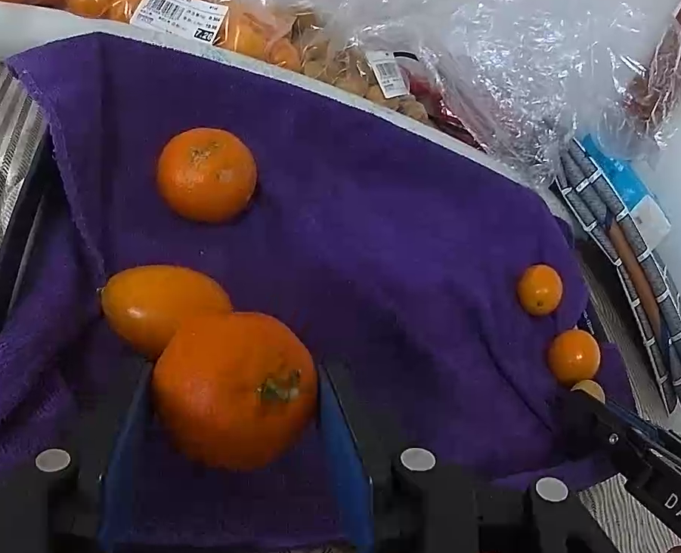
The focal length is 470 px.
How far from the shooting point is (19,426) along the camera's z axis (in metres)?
0.081

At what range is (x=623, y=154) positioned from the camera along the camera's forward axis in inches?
13.54

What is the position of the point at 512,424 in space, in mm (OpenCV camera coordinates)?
(90, 74, 217)

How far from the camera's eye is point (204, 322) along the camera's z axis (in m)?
0.112

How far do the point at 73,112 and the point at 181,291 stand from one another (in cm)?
8.5

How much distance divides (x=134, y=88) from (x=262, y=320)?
0.142m

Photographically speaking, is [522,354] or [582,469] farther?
[522,354]

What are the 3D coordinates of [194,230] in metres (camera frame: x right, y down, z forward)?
(-0.059, -0.018, 0.180)

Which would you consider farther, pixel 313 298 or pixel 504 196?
pixel 504 196

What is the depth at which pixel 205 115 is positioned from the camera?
0.684 ft

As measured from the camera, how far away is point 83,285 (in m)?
0.131

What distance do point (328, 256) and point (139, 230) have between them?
83 mm

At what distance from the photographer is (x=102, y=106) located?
0.168 m

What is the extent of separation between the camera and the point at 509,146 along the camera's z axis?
345 mm

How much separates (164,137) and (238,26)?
0.383ft

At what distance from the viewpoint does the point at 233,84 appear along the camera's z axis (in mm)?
214

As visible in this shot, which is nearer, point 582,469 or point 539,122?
point 582,469
